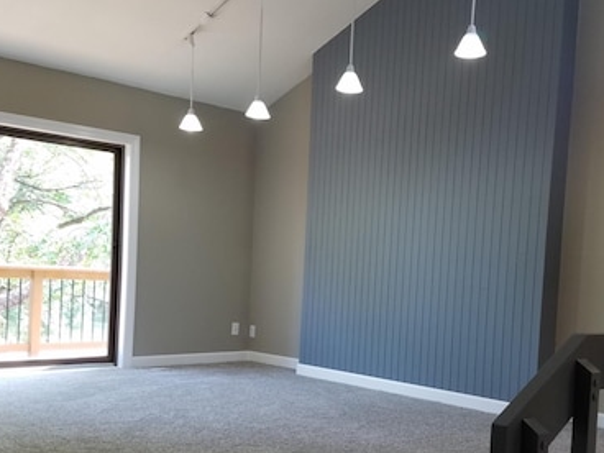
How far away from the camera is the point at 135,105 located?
20.0 ft

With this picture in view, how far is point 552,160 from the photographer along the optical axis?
4290 mm

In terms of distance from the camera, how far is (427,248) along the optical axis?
4.95 metres

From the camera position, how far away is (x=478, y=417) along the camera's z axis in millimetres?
4276

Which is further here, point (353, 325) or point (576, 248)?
point (353, 325)

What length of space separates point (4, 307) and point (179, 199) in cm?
166

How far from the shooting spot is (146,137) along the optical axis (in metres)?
6.13

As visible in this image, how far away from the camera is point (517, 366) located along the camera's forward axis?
432cm

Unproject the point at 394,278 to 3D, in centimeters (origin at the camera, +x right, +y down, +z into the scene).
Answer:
(70, 39, 516)

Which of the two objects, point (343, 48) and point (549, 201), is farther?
point (343, 48)

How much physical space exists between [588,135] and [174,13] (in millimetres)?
3023

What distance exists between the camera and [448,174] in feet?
16.0

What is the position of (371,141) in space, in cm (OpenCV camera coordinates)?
(55, -65, 543)

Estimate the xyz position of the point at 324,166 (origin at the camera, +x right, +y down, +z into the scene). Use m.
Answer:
(0.19, -0.49, 5.83)

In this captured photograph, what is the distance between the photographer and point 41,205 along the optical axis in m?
5.92

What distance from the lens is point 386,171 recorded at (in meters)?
5.30

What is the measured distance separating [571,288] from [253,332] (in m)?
3.27

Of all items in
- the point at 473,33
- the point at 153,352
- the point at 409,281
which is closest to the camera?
the point at 473,33

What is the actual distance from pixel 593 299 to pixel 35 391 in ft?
12.3

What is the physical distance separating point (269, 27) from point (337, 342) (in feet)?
8.28

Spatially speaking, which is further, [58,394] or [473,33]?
[58,394]

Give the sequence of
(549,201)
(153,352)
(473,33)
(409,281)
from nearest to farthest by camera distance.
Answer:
1. (473,33)
2. (549,201)
3. (409,281)
4. (153,352)

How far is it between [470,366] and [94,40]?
3.60 m
